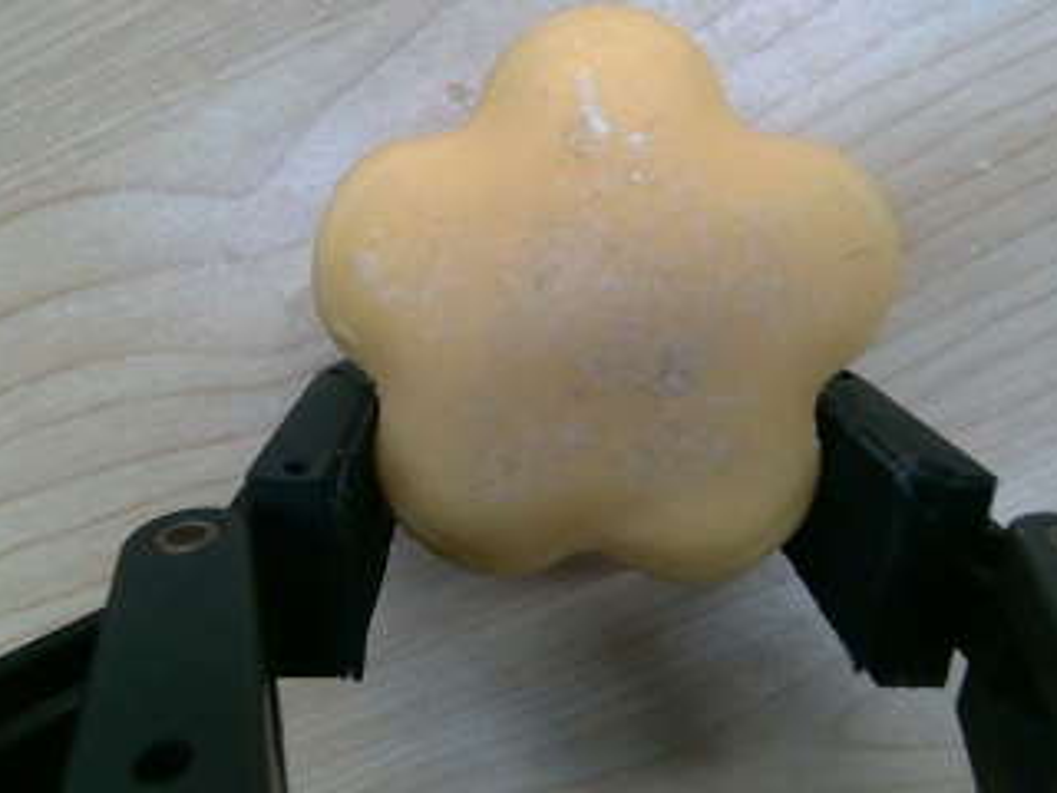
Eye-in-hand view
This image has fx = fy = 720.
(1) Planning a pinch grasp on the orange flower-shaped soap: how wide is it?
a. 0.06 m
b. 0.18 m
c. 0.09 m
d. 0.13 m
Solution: a. 0.06 m
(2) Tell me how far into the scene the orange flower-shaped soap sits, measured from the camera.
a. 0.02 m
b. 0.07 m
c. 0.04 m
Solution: b. 0.07 m
